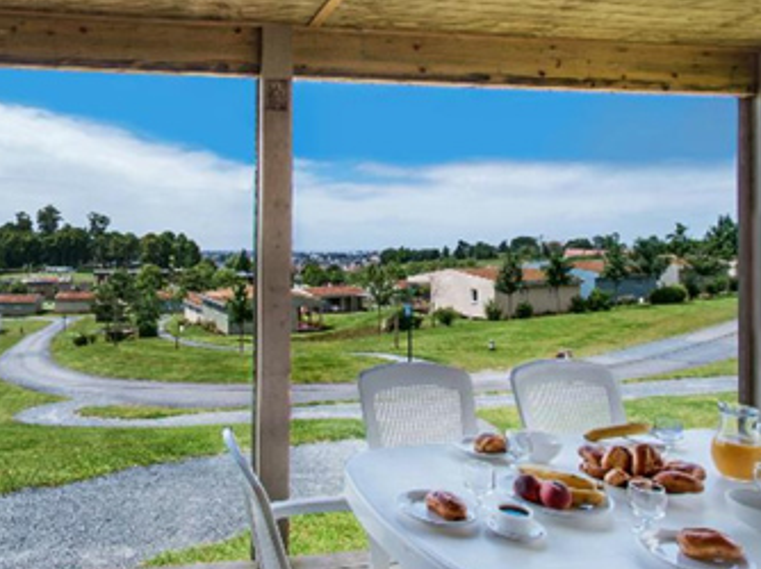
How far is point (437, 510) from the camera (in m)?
1.738
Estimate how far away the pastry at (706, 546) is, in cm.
140.8
